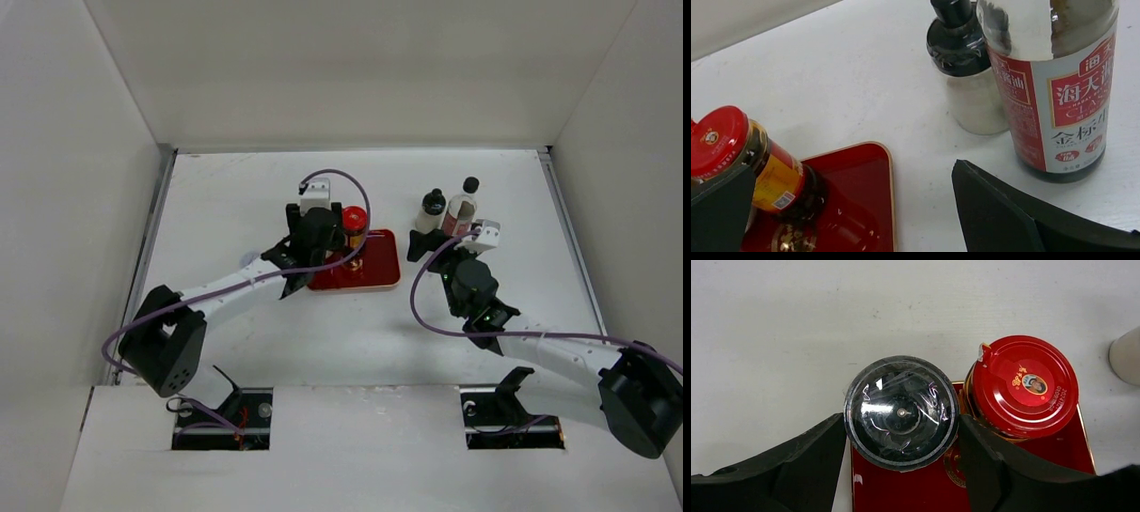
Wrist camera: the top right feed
Question: Is the small black-capped bottle located at <962, 53> left or right of the gripper, and by how much (mm)? Reply in plain English.
Answer: Compared with the fingertips, the small black-capped bottle located at <962, 53> sits off to the side by 77 mm right.

Question: How far apart are the jaw tips and the red-labelled bottle located at <1057, 76> (mm)? Reply in plain English.
Answer: The red-labelled bottle located at <1057, 76> lies roughly 116 mm from the fingertips.

Question: Along the gripper's pointing direction, would the small black-capped bottle located at <962, 53> lie beyond a 60 mm advance? Answer yes or no.
Answer: yes

